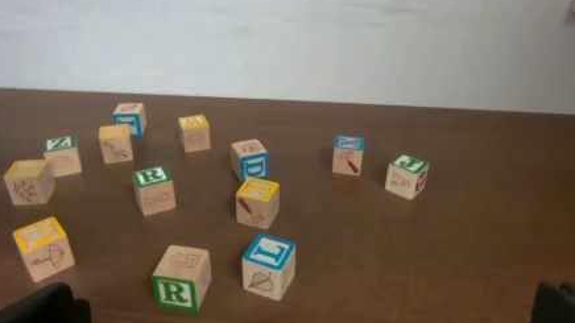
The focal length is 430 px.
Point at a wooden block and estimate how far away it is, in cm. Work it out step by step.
Location: (42, 241)
Endpoints: (34, 223), (54, 273)
Size in the image = sqrt((54 - 34)**2 + (273 - 223)**2) = 54 px
Physical size ~ 4.1 cm
Depth = focal length * physical size / size in the image = 430 * 4.1 / 54 = 32.6 cm
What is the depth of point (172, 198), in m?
0.397
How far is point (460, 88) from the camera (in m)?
0.608
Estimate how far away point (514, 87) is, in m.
0.602
